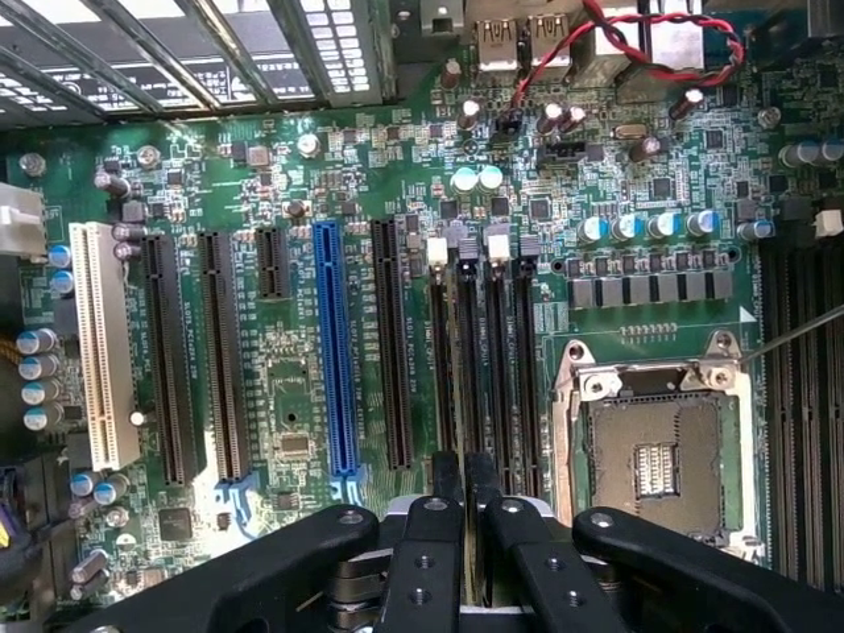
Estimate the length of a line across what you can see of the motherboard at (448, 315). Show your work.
True span ≈ 26.6 cm
Edge pixels: (57, 339), (761, 297)
Apparent span = sqrt((761 - 57)^2 + (339 - 297)^2) = 705 px
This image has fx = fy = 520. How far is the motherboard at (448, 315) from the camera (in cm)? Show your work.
Depth = focal length * true span / apparent span = 520 * 26.6 / 705 = 19.6 cm
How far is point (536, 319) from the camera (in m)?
0.195
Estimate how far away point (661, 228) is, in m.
0.186
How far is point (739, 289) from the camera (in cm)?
19.6
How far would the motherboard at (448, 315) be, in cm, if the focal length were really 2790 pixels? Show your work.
Depth = focal length * true span / apparent span = 2790 * 26.6 / 705 = 105.3 cm
